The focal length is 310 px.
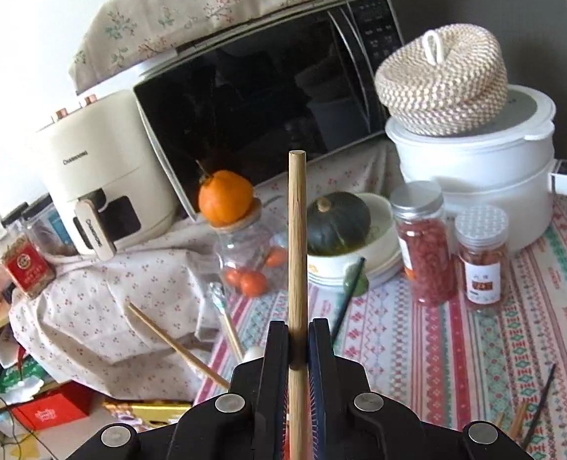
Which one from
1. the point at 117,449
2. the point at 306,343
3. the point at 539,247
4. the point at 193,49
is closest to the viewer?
the point at 117,449

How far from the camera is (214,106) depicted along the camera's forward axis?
554 millimetres

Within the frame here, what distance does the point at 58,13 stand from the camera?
26.17 inches

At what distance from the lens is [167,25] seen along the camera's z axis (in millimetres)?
454

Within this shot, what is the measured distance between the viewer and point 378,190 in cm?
70.7

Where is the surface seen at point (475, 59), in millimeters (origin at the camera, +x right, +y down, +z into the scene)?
(210, -190, 331)

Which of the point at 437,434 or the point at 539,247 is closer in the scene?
the point at 437,434

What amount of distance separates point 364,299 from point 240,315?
190mm

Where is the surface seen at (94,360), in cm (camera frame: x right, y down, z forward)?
(-40.9, 28.0, 67.5)

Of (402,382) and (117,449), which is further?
(402,382)

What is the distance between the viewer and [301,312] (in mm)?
123

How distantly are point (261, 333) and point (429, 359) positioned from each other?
0.760 feet

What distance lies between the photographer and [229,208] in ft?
1.66

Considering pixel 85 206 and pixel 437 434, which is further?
pixel 85 206

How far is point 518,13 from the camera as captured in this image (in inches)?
17.38

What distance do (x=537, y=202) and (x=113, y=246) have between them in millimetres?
672

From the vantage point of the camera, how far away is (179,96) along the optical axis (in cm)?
53.0

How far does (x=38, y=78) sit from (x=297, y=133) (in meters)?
0.69

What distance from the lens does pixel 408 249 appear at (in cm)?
39.3

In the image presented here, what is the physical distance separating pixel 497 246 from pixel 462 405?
0.17 metres

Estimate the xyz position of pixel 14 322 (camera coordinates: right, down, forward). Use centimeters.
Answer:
(-59.8, 20.3, 62.7)

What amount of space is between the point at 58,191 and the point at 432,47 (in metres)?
0.68

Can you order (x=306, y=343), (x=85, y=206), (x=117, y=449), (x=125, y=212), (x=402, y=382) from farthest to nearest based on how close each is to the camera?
(x=125, y=212), (x=85, y=206), (x=402, y=382), (x=306, y=343), (x=117, y=449)
